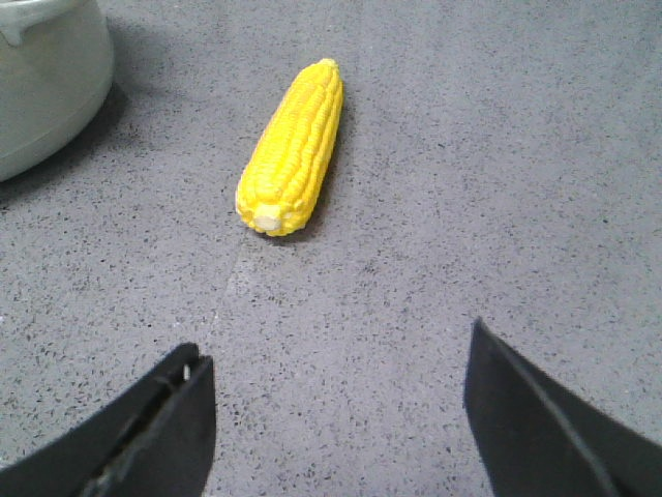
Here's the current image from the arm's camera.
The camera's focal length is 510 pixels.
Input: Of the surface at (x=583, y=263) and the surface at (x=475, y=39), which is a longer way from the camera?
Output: Farther: the surface at (x=475, y=39)
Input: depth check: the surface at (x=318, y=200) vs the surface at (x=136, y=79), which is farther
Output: The surface at (x=136, y=79), I'd say.
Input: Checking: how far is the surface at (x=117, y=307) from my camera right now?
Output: I'd say 301 millimeters.
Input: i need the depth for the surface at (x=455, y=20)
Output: About 526 millimeters from the camera.
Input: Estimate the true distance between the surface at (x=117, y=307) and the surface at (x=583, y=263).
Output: It's about 291 millimeters.
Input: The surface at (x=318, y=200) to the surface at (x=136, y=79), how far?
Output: Close to 212 millimeters.
